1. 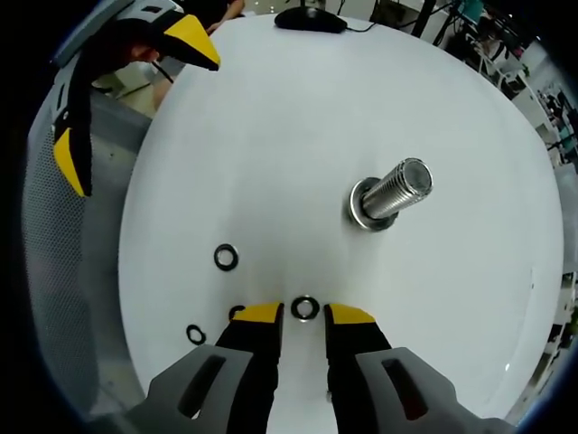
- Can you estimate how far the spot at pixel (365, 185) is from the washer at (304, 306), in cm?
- About 9 centimeters
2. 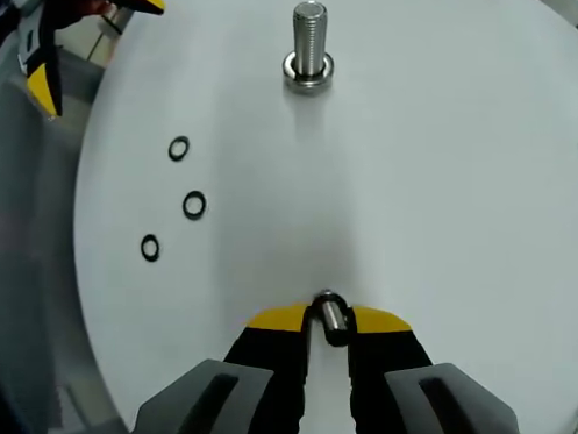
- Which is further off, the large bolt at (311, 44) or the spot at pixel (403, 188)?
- The spot at pixel (403, 188)
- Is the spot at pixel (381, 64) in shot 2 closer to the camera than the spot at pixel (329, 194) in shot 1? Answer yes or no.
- No
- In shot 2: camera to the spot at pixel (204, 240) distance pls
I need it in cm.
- About 15 centimeters
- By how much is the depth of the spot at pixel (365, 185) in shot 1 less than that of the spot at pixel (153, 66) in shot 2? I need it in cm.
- 6 centimeters
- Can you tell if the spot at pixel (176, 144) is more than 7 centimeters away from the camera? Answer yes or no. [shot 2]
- Yes
